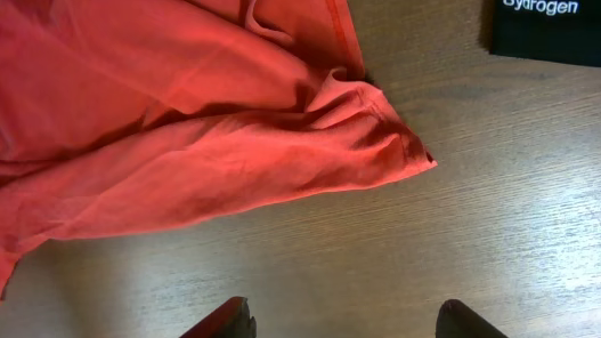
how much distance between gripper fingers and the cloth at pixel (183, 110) The gap is 259 mm.
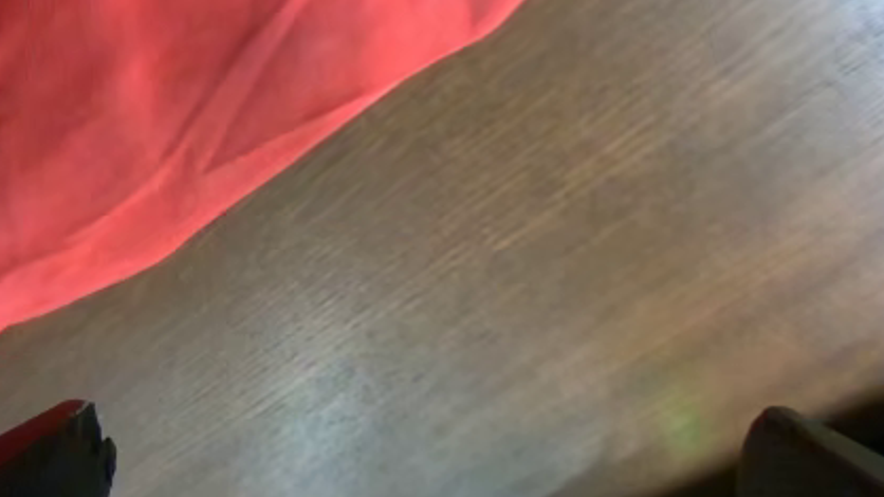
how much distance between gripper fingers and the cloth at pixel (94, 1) The gap is 120 mm.
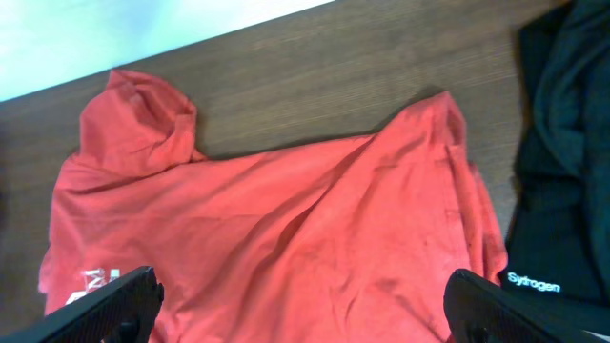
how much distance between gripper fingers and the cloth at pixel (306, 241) The gap is 289 mm.
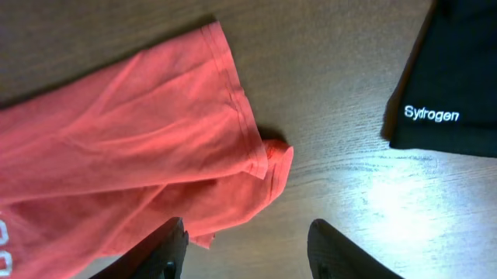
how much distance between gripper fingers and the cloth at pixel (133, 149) The gap is 190 mm.
